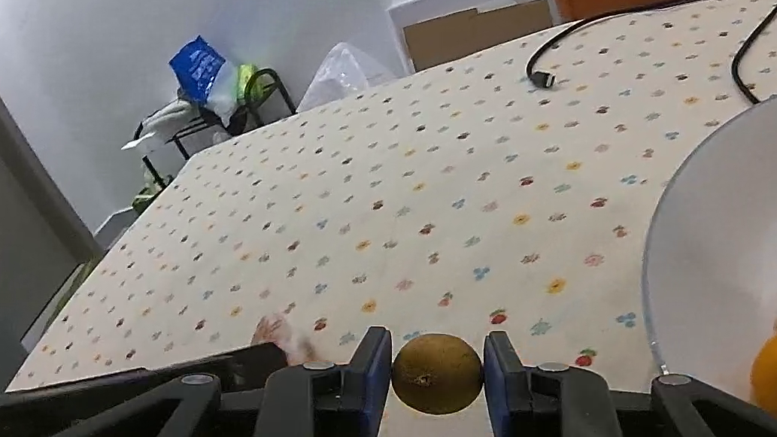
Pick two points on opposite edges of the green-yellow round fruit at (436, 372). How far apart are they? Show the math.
Physical span ≈ 1.8 cm
Edge pixels: (436, 334), (436, 414)
Span in the image = 414 - 334 = 80 px
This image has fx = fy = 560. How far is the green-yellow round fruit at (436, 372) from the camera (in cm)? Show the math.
Distance from the camera = focal length · physical span / span in the image = 560 · 1.8 / 80 = 12.6 cm
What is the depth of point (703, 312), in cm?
15.1
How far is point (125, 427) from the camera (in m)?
0.071
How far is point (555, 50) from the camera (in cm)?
40.3
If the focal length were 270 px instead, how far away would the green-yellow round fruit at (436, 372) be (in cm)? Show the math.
Distance from the camera = focal length · physical span / span in the image = 270 · 1.8 / 80 = 6.1 cm
